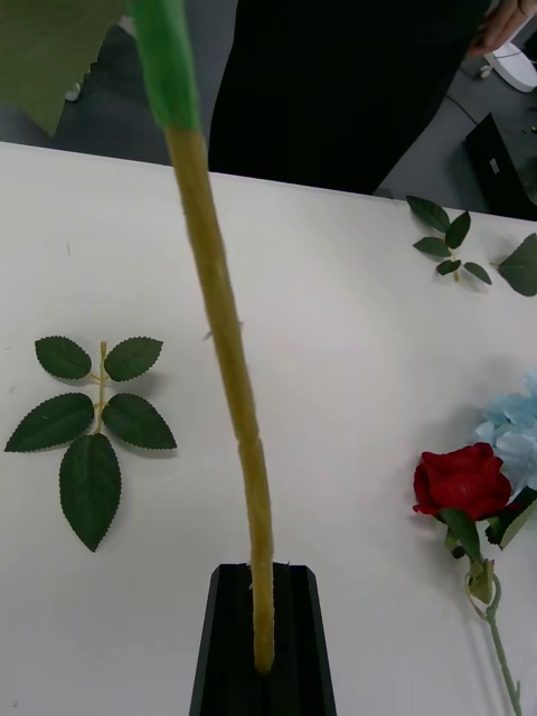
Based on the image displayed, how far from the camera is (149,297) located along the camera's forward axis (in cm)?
37.9

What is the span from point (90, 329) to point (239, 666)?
30.6 cm

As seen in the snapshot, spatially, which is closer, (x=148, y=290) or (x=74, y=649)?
(x=74, y=649)

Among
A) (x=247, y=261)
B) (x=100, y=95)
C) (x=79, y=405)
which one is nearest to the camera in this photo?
(x=79, y=405)

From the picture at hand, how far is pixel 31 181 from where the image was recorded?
37.5 centimetres

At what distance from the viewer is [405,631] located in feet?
1.173

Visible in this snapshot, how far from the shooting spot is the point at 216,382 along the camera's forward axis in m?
0.374

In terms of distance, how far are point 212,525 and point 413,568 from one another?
0.618 feet

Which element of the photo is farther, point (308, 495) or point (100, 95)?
point (100, 95)

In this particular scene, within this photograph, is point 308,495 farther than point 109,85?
No

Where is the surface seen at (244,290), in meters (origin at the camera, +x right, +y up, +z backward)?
(-0.021, 0.066, -0.425)

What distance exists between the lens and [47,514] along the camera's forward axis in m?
0.287

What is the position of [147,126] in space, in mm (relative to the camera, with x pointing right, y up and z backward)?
(-421, 820, -1541)

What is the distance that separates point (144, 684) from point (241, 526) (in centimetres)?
11.4

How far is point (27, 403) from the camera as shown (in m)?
0.307

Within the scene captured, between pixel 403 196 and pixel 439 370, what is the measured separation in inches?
66.18

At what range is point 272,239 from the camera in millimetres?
465

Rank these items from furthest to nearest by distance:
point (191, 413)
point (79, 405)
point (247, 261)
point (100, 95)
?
point (100, 95)
point (247, 261)
point (191, 413)
point (79, 405)

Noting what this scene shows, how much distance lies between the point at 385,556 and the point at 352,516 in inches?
1.74

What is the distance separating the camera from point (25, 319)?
12.93 inches

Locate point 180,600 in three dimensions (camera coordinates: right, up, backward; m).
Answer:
(-0.059, -0.167, -0.300)

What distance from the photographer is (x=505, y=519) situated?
0.364 meters

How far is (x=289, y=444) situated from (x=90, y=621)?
0.629 feet
